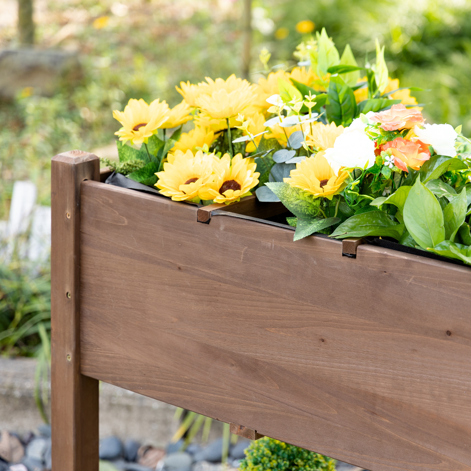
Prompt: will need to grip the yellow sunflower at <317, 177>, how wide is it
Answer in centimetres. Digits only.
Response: 6.8

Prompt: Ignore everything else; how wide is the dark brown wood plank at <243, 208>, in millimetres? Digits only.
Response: 23

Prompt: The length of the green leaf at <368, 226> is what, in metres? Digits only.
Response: 0.082

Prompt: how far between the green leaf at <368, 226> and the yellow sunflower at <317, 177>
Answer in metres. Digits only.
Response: 0.086

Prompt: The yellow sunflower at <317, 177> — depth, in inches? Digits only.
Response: 38.6

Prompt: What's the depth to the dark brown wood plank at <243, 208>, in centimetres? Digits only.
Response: 107.7

